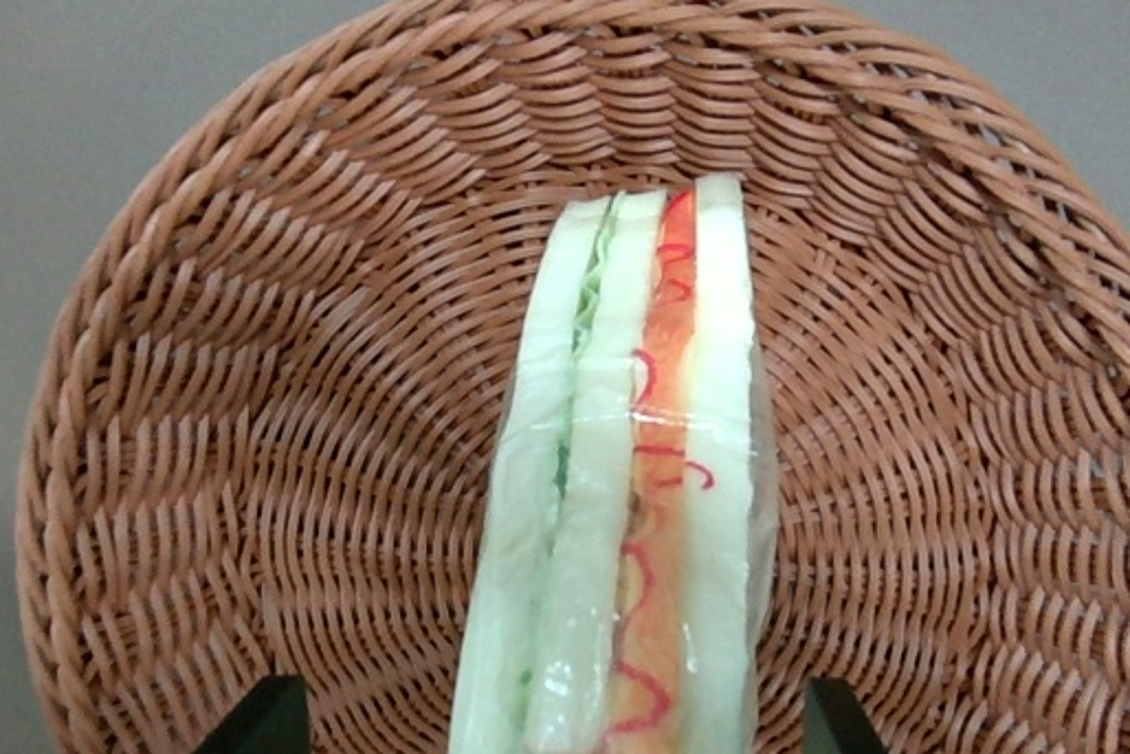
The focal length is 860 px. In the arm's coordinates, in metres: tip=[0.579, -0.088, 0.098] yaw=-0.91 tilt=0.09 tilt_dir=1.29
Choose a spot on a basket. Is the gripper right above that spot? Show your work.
Basket: at (280, 368)
Where the gripper would land: (562, 691)
Gap right in the picture ≈ -0.091 m
Gap up in the picture ≈ 0.059 m
Picture right, in the arm's axes = (cos(yaw), sin(yaw)) = (cos(-0.91), sin(-0.91)) = (0.614, -0.790)
Picture up, in the arm's axes = (-sin(yaw), cos(yaw)) = (0.790, 0.614)
Move = gap right × picture right + gap up × picture up = -0.091 × (0.614, -0.790) + 0.059 × (0.790, 0.614) = (-0.009, 0.108) m
New position = tip + move = (0.579, -0.088) + (-0.009, 0.108) = (0.570, 0.020) m
Length of the move = √((-0.009)² + 0.108²) = 0.108 m
Lined up (within 0.02 m)? 0.108 ≥ 0.02, so no
